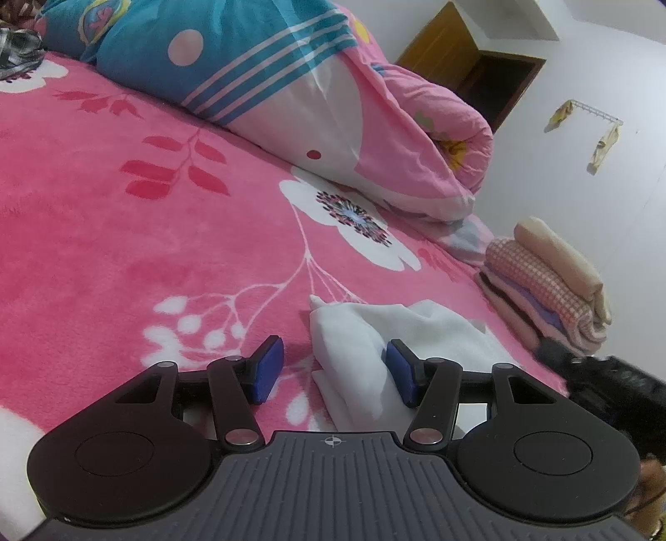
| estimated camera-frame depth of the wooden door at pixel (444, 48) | 187 centimeters. |
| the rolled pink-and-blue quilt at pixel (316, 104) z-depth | 39 centimeters. |
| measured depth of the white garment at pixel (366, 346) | 14 centimeters. |
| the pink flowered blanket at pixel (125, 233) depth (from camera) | 14 centimeters. |
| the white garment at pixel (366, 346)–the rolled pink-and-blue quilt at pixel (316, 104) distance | 37 centimeters. |
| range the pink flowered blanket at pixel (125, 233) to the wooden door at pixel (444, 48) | 264 centimeters. |
